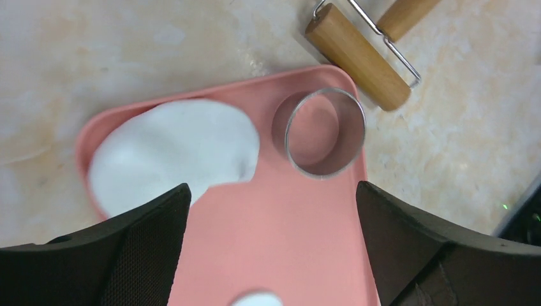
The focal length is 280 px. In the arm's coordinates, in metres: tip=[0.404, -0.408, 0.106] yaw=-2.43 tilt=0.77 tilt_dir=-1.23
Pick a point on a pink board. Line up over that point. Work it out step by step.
Pink board: pixel (273, 237)
Spot straight below the gripper: (243, 162)
Gap right in the image ≈ 0.030 m
Gap up in the image ≈ -0.076 m
Image right, in the arm's axes = (cos(yaw), sin(yaw)) = (cos(-2.43), sin(-2.43)) = (-0.757, -0.653)
Image up, in the arm's axes = (-sin(yaw), cos(yaw)) = (0.653, -0.757)
Move = gap right * image right + gap up * image up = 0.030 * (-0.757, -0.653) + (-0.076) * (0.653, -0.757) = (-0.072, 0.038) m
New position = tip + move = (0.404, -0.408) + (-0.072, 0.038) = (0.332, -0.370) m
Length of the move = sqrt((-0.072)^2 + 0.038^2) = 0.081 m
Lined up to begin with (within 0.02 m)? 0.081 >= 0.02, so no
